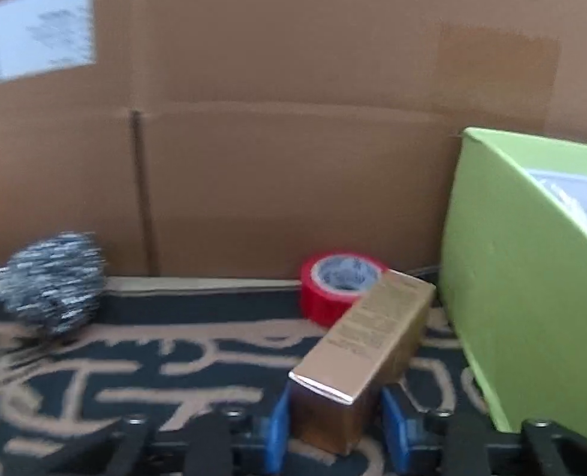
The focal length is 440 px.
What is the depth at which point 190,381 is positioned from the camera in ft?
0.551

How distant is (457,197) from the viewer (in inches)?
8.03

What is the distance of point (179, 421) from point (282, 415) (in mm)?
58

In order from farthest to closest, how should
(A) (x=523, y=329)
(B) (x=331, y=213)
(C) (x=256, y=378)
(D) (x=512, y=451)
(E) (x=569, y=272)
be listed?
(B) (x=331, y=213) → (C) (x=256, y=378) → (A) (x=523, y=329) → (E) (x=569, y=272) → (D) (x=512, y=451)

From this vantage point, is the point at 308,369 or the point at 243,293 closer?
the point at 308,369

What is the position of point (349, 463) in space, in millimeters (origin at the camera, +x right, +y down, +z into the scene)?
(18, 76, 137)

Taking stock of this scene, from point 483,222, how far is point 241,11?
0.137 metres

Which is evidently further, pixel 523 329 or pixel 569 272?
pixel 523 329

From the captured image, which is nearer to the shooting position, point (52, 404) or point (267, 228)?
point (52, 404)

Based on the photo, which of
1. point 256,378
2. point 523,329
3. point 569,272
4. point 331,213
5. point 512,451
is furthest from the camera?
point 331,213

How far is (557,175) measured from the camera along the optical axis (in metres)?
0.193

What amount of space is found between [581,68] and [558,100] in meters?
0.024

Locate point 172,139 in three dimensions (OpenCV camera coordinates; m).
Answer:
(-0.056, -0.046, 0.200)

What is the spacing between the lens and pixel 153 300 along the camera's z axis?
21.5 cm

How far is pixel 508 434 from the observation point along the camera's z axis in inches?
3.18

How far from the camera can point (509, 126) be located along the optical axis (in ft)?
0.663

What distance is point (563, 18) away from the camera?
0.567 ft

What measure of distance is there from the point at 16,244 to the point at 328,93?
188 millimetres

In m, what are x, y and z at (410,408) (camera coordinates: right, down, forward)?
(0.030, 0.044, 0.107)

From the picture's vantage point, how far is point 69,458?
0.070 m

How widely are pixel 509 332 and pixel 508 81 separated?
0.122 metres

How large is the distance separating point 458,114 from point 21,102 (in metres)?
0.213

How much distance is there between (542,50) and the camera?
0.182 m
